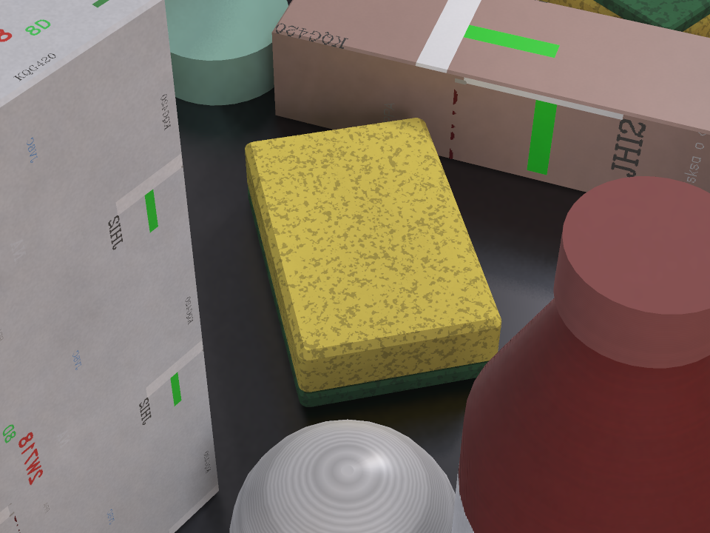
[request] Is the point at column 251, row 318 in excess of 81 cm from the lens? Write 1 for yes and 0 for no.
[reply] 0
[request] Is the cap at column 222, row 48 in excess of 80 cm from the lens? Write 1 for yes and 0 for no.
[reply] 0
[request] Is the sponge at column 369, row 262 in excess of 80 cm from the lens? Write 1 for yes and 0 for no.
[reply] 0
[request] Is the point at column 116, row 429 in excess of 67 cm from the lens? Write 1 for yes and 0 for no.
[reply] 0
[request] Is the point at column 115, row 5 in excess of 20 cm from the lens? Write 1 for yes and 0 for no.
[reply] 1
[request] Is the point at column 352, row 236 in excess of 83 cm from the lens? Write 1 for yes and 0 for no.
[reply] 0
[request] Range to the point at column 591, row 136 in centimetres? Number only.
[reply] 45.5
